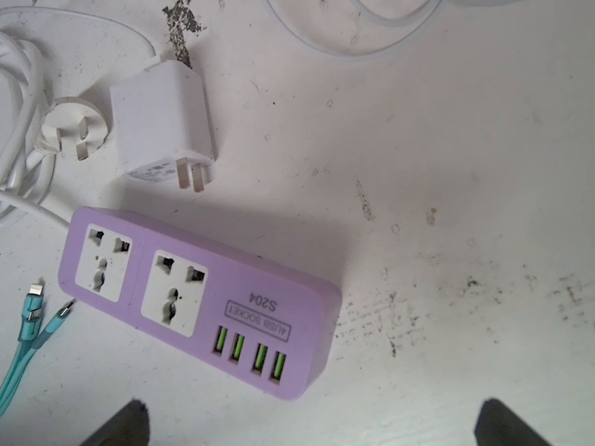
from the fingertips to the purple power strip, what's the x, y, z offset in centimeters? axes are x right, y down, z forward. [-5.4, -1.9, 6.8]
